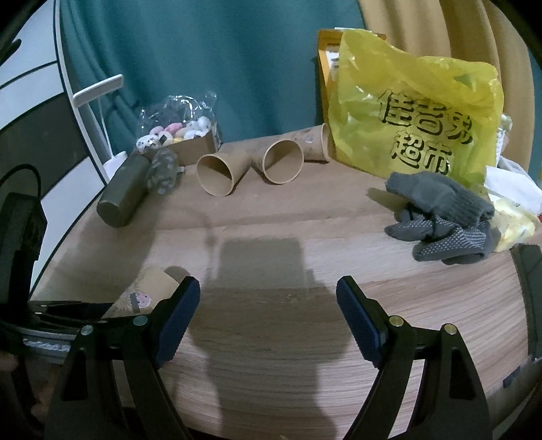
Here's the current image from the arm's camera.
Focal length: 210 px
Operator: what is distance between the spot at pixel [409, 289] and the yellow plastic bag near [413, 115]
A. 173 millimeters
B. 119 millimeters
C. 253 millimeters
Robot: C
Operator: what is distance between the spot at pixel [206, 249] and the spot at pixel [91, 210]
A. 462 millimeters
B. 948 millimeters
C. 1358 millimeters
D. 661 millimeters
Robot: A
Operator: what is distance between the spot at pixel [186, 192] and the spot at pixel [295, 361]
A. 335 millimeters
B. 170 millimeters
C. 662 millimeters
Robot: A
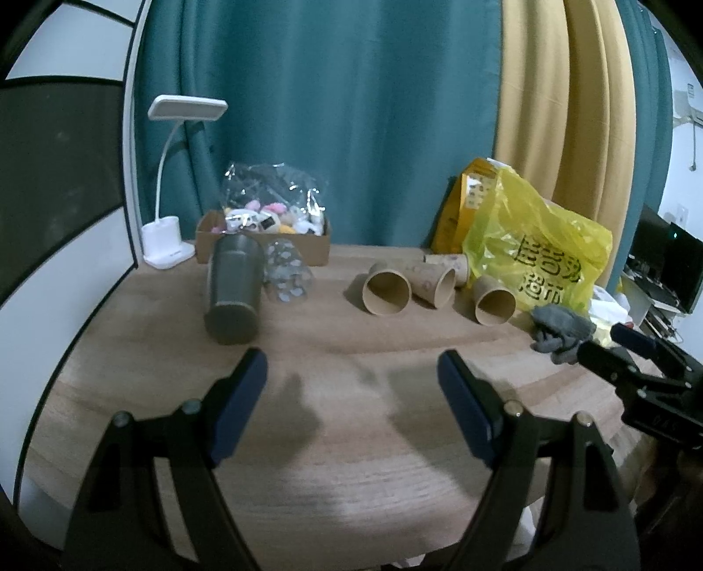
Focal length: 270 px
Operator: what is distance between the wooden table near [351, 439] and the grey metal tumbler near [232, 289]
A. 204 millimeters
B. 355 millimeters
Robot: A
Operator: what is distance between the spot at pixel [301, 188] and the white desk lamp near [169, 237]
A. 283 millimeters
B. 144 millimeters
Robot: A
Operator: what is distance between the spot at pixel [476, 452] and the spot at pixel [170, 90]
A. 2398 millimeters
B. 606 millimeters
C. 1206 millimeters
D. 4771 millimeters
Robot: B
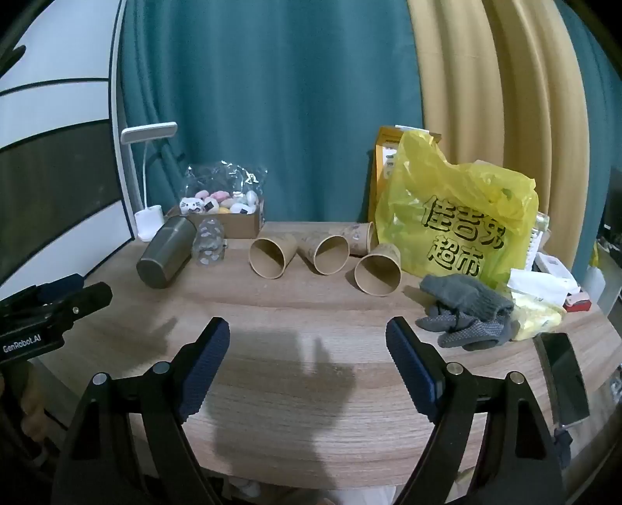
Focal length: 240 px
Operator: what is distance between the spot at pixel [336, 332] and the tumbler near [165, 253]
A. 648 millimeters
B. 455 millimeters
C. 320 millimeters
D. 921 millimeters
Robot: C
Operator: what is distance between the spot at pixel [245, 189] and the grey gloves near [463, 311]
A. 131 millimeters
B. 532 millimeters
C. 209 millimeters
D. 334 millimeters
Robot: B
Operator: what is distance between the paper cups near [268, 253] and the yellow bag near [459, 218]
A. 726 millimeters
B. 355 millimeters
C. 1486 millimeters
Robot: B
